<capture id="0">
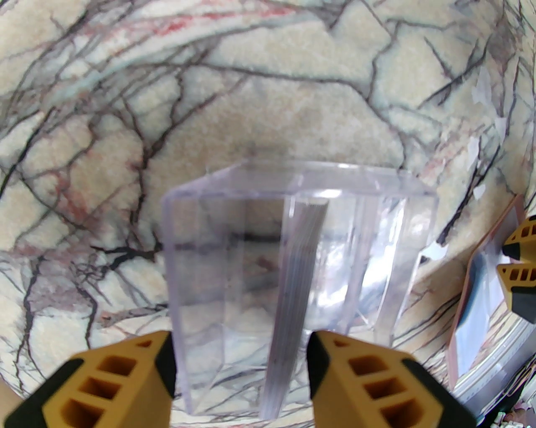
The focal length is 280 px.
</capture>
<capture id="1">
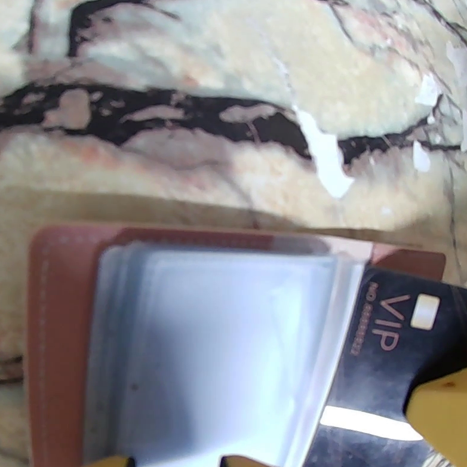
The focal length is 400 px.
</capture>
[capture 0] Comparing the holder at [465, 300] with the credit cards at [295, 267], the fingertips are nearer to the credit cards.
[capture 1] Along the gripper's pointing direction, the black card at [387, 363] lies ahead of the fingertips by 3 centimeters.
